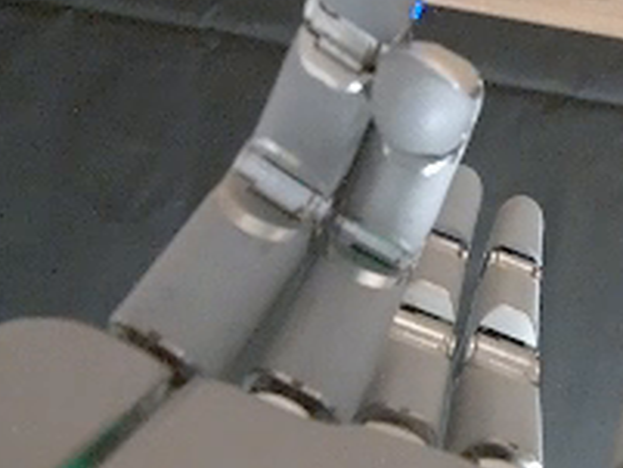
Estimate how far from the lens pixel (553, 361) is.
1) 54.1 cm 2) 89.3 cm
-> 1) 54.1 cm
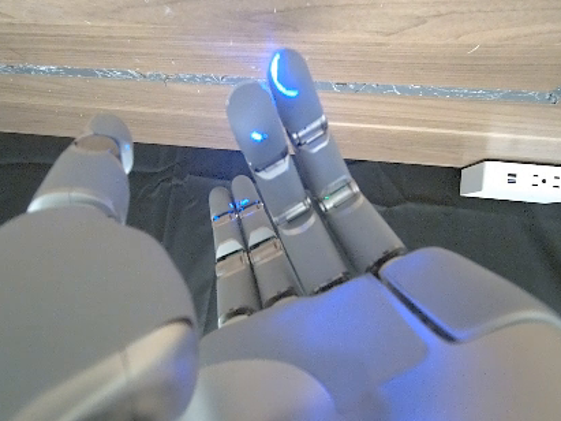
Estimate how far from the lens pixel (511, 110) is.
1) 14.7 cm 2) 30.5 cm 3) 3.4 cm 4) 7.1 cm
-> 2) 30.5 cm
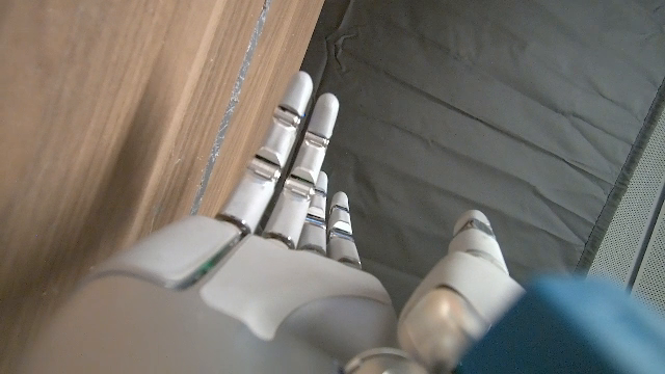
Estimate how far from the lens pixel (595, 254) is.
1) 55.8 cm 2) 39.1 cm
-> 1) 55.8 cm
